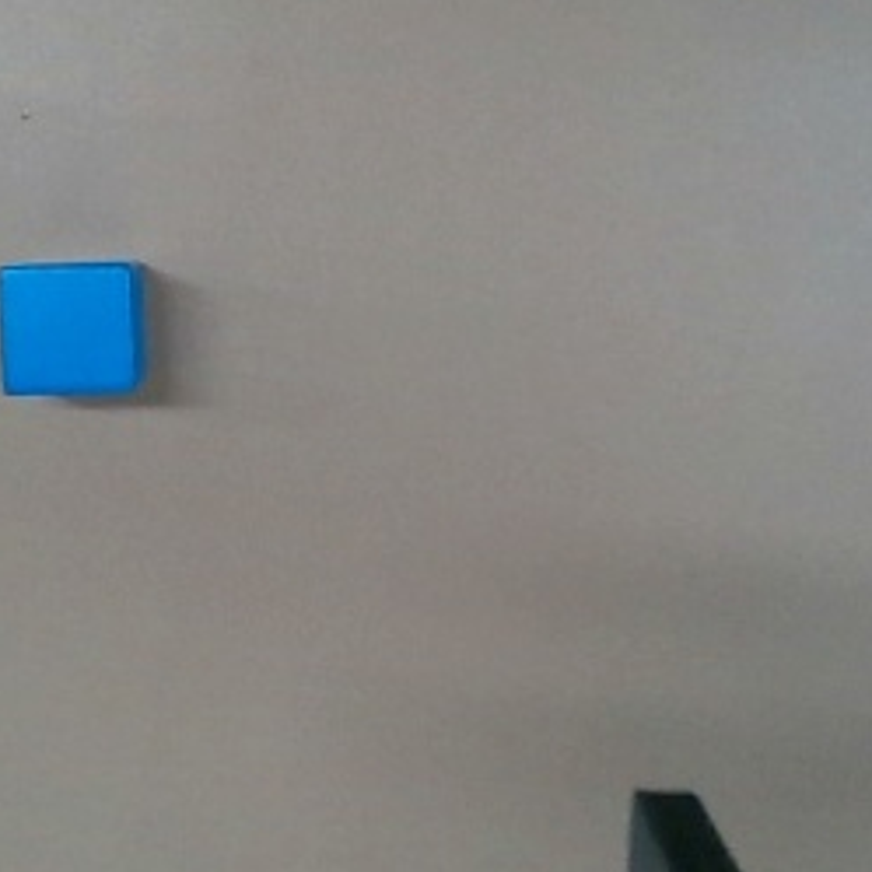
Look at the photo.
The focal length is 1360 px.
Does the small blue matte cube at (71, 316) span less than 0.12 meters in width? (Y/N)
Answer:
Y.
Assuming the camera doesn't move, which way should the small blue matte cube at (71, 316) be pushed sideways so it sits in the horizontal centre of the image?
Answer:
Right.
